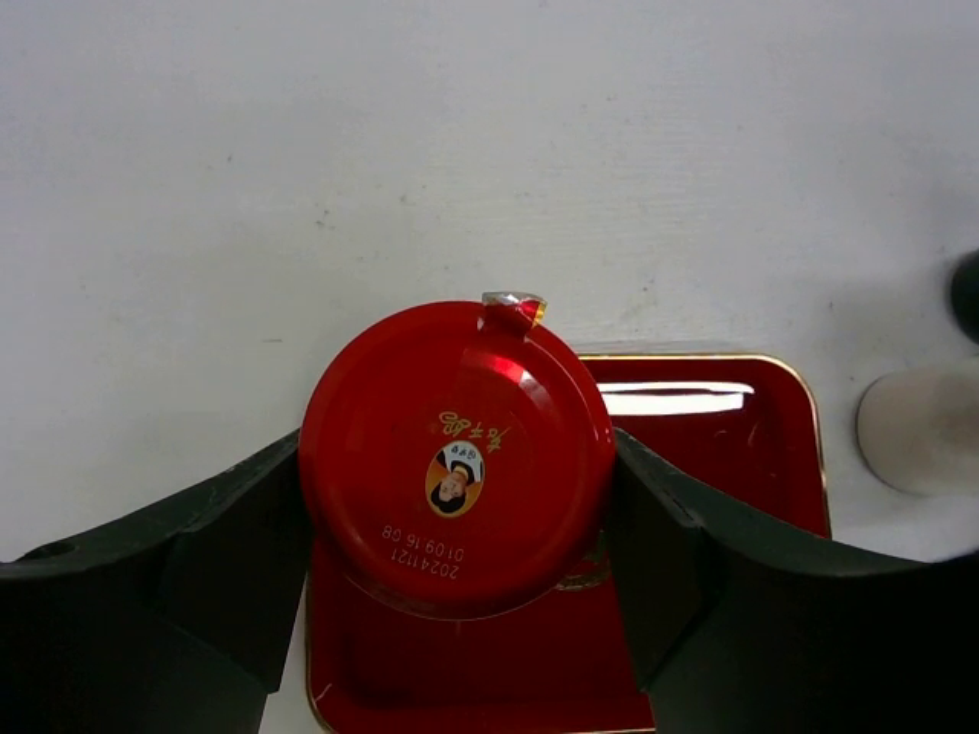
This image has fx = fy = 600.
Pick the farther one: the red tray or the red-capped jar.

The red tray

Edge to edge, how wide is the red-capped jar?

6.4 cm

